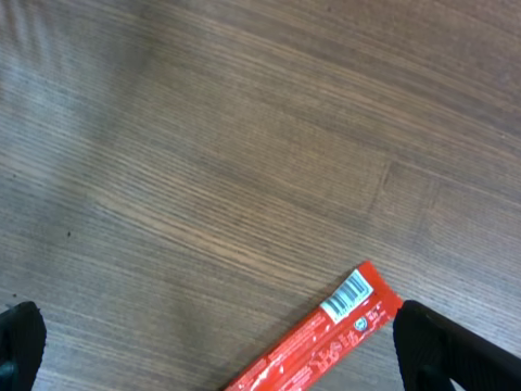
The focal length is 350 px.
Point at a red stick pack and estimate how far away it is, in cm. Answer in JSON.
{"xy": [364, 304], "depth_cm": 21.1}
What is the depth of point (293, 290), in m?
0.21
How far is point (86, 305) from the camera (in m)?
0.20
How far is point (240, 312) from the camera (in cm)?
21.1
